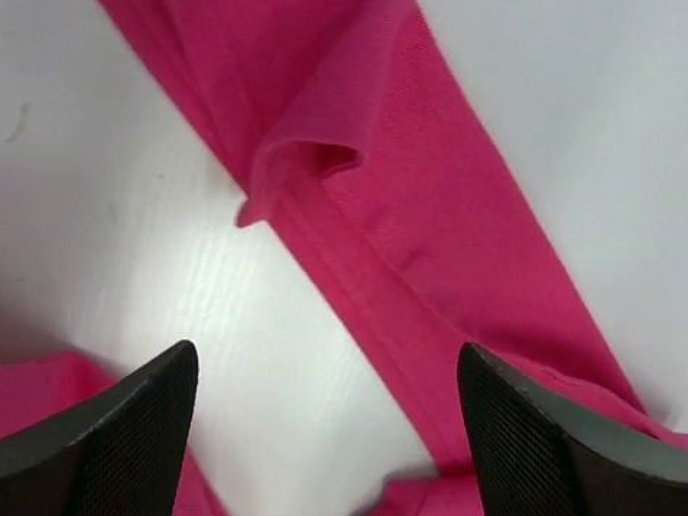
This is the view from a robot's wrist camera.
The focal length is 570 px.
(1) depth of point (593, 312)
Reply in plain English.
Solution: Looks like 36.4 centimetres.
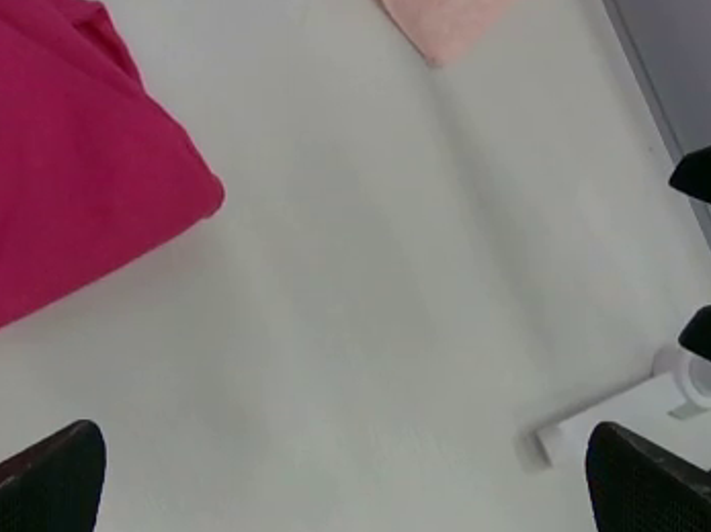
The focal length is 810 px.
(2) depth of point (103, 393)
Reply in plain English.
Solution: Looks like 43.2 centimetres.
